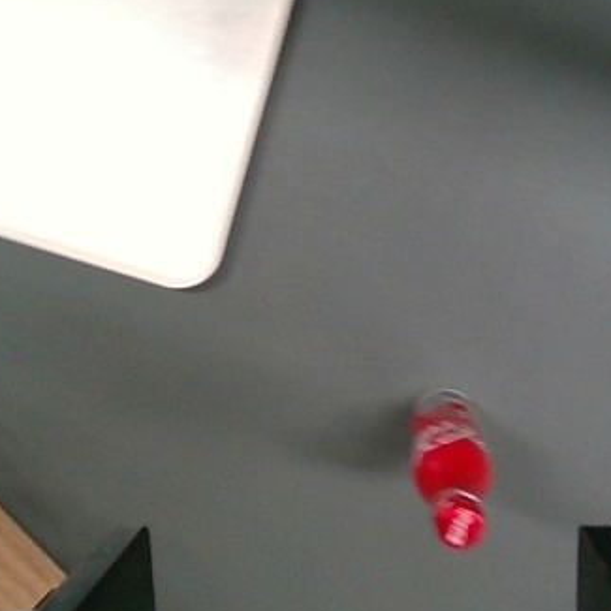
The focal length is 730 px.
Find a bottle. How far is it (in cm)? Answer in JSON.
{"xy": [448, 470], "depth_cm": 45.7}
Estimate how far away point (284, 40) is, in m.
0.548
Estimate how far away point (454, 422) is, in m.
0.518
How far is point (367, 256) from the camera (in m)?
0.575
